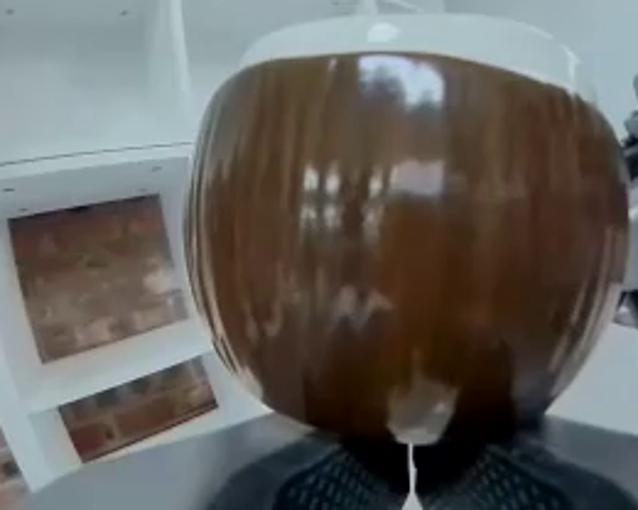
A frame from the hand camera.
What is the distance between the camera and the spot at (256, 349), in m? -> 0.086 m
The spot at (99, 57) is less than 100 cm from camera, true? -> yes
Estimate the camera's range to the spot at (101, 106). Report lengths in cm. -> 62.7 cm
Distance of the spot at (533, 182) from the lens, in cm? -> 6.0 cm
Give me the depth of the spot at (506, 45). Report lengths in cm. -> 6.3 cm
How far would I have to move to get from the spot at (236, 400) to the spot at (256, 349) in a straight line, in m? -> 0.561 m
